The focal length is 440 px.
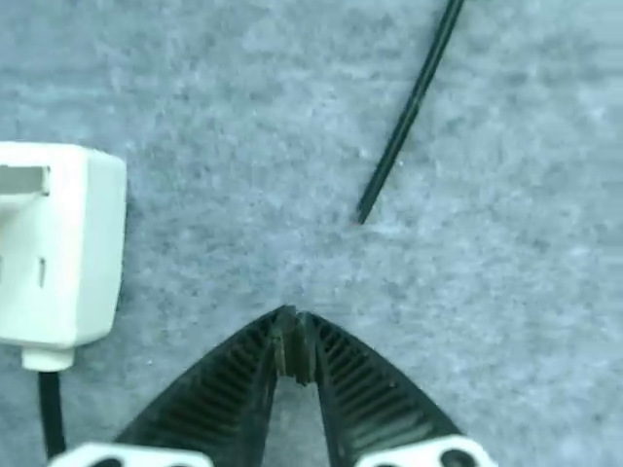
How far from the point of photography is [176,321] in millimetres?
177

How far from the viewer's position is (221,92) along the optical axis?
0.565 feet

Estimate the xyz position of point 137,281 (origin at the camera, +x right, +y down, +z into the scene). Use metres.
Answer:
(-0.075, 0.019, 0.178)

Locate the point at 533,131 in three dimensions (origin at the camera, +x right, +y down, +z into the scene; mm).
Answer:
(77, -37, 161)

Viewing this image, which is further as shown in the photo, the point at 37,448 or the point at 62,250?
the point at 37,448

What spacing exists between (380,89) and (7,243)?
0.471 ft

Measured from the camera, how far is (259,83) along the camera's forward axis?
17.0 cm

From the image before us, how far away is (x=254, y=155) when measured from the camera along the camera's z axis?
0.172 meters

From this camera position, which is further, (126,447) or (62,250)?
(62,250)

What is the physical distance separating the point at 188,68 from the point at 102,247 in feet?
0.251

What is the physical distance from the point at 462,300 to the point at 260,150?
9.6 centimetres

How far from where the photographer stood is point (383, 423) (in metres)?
0.083

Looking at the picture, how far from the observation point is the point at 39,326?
15.4 centimetres

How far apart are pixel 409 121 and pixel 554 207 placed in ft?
0.203

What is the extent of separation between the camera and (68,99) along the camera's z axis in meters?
0.178

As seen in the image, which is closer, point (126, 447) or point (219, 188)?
point (126, 447)

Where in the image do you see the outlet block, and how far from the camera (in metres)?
(54, 257), 0.152 metres

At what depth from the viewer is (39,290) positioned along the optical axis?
0.153m
